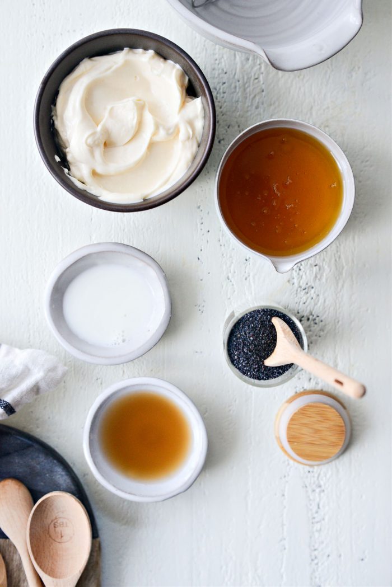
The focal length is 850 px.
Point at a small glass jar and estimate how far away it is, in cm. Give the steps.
Position in the image: (261, 381)
Endpoints: (242, 311), (281, 384)
Apparent size = sqrt((281 - 242)^2 + (384 - 311)^2) = 83 px
Actual size: about 6.2 cm
Depth = focal length * actual size / apparent size = 850 * 6.2 / 83 = 63.5 cm
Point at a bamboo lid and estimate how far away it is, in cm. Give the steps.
Position in the image: (312, 428)
Endpoints: (275, 429), (350, 427)
Apparent size = sqrt((350 - 275)^2 + (429 - 427)^2) = 75 px
Actual size: about 5.6 cm
Depth = focal length * actual size / apparent size = 850 * 5.6 / 75 = 63.5 cm
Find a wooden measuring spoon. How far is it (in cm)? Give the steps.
Position in the image: (308, 362)
Endpoints: (272, 322), (363, 395)
Apparent size = sqrt((363 - 272)^2 + (395 - 322)^2) = 117 px
Actual size: about 8.1 cm
Depth = focal length * actual size / apparent size = 850 * 8.1 / 117 = 58.8 cm
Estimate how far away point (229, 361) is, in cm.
63.7
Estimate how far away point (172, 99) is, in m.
0.60
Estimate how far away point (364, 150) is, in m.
0.65
